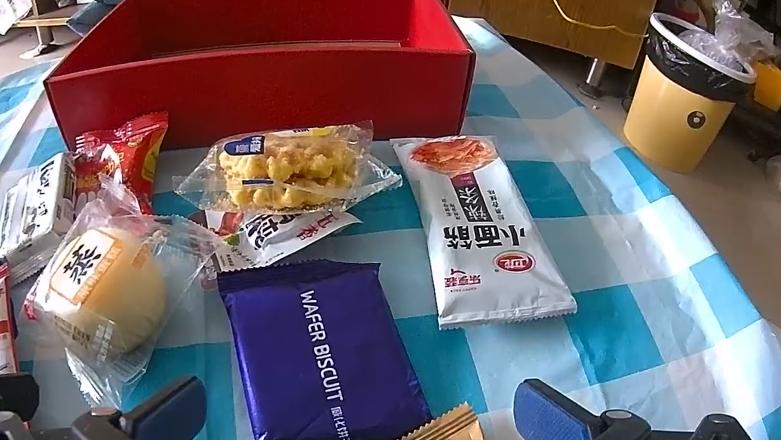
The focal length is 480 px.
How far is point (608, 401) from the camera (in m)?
0.201
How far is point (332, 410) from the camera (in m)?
0.186
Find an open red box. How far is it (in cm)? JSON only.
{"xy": [261, 97], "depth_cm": 27.3}
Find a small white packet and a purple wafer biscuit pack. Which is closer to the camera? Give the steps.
Small white packet: pixel (286, 230), depth ≈ 23.2 cm
Purple wafer biscuit pack: pixel (320, 371), depth ≈ 19.4 cm
Depths: 19.4 < 23.2
Closer to the camera: purple wafer biscuit pack
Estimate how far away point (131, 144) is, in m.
0.252
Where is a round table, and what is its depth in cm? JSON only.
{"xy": [673, 275], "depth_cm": 25.0}
